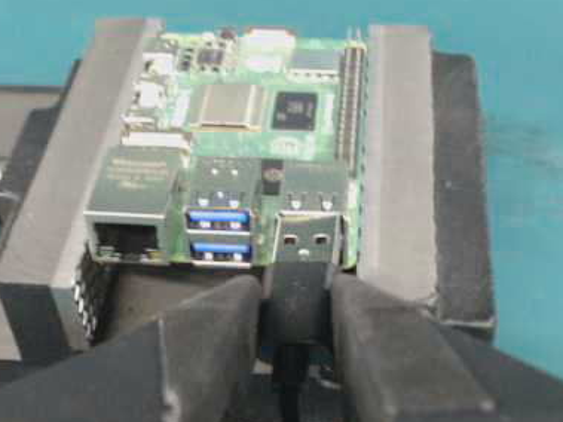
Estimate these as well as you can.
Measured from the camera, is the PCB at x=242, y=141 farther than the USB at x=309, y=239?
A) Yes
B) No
A
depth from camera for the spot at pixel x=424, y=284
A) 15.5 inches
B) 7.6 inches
B
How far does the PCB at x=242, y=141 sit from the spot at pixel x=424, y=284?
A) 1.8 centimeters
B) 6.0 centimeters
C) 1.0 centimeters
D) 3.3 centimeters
B
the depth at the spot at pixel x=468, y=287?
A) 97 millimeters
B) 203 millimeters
B
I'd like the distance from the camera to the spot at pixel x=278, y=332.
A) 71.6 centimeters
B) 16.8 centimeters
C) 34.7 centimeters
B
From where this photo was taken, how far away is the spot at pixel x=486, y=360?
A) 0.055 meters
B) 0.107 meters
B
